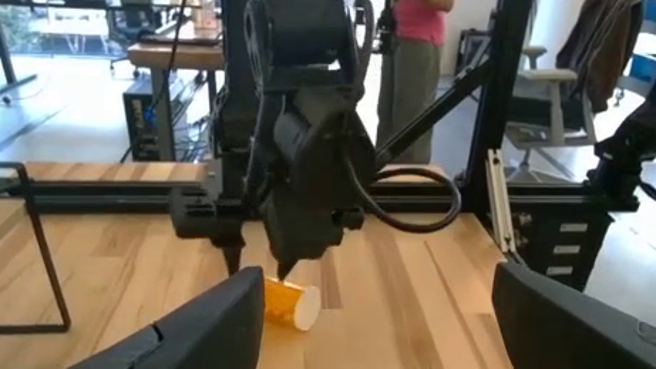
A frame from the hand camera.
Pixel (648, 59) lies at roughly 3.57 metres from the camera.
In this image, the depth of pixel (24, 73) is roughly 3.96 metres.
From the look of it, pixel (96, 81) is 4.19 metres from the camera.
Of pixel (599, 37) and pixel (191, 151), the lower depth value goes to pixel (599, 37).
Looking at pixel (84, 131) and pixel (316, 93), the camera sits closer to pixel (316, 93).
